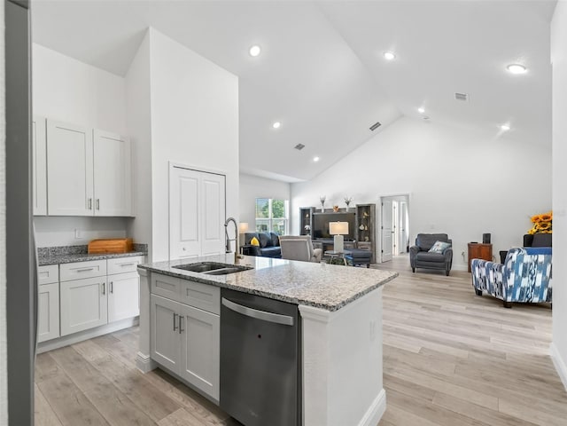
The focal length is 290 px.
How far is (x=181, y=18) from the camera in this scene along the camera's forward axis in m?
3.42

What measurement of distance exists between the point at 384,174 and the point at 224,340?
7689 millimetres

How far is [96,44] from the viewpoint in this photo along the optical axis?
3.39 m

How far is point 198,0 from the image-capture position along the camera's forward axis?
130 inches

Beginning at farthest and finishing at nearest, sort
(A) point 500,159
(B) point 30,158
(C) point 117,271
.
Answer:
(A) point 500,159, (C) point 117,271, (B) point 30,158

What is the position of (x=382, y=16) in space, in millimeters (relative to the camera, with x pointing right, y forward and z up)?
(1164, 3469, 2313)

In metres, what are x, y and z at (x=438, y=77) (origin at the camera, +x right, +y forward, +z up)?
(2.28, 4.32, 1.98)

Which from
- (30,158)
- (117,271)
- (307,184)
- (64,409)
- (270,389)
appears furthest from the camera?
(307,184)

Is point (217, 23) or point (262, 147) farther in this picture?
point (262, 147)

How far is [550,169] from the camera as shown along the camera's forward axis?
6148 millimetres

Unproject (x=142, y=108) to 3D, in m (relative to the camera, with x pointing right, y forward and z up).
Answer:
(-1.72, 3.59, 1.27)

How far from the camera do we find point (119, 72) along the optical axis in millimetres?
3828

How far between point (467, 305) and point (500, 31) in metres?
3.40

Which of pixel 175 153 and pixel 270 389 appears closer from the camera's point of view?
pixel 270 389

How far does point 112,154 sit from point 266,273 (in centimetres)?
272

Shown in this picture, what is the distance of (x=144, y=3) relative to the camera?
316cm

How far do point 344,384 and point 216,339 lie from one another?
2.70 ft

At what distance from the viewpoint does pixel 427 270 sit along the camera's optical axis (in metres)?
7.09

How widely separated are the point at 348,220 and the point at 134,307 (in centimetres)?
691

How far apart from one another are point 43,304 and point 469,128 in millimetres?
8238

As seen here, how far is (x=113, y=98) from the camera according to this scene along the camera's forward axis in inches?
151

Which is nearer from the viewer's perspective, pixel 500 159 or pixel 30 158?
pixel 30 158

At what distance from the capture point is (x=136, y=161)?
12.0 feet
